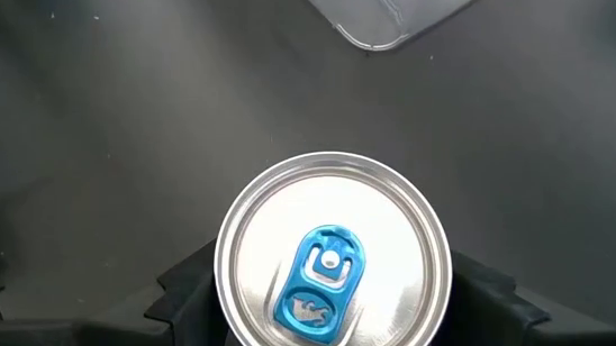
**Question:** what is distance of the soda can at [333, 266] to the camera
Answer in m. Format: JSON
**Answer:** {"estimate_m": 0.075}

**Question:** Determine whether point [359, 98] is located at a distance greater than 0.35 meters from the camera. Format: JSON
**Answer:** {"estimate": false}

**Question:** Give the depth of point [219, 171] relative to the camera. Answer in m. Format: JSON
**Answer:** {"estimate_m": 0.236}

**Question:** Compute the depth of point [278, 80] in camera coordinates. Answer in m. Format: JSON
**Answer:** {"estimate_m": 0.263}

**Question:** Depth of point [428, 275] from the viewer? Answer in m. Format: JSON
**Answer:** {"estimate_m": 0.088}

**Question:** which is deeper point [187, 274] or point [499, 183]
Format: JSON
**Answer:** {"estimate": "point [499, 183]"}

